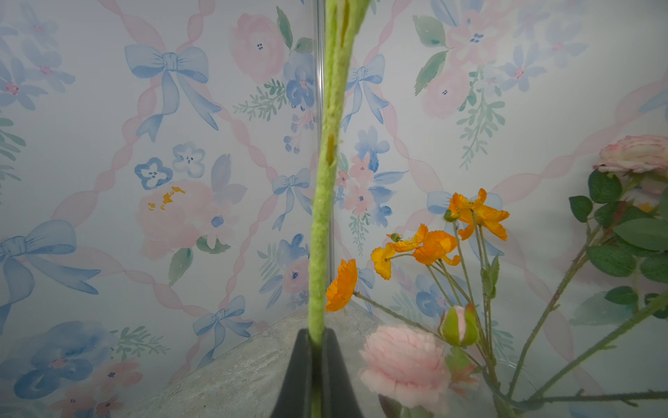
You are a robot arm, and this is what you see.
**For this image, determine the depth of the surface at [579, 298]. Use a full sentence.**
The surface at [579, 298] lies at roughly 15.2 inches from the camera.

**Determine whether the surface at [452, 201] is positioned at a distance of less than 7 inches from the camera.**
Nope.

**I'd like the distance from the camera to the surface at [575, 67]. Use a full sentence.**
The surface at [575, 67] appears at a camera distance of 13.6 inches.

